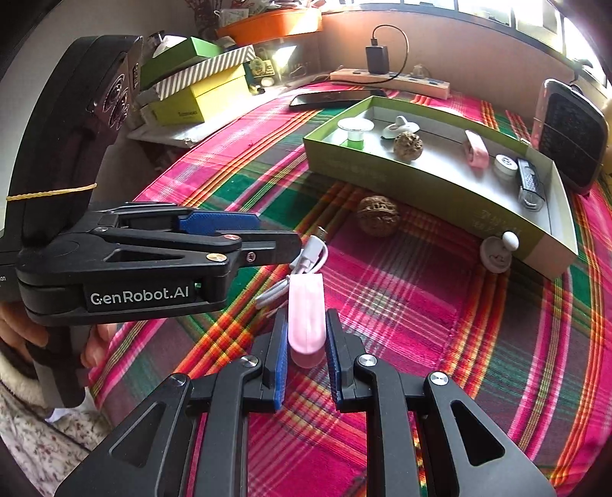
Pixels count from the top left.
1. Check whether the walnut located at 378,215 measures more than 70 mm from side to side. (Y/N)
N
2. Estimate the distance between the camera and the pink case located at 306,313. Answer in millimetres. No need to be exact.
109 mm
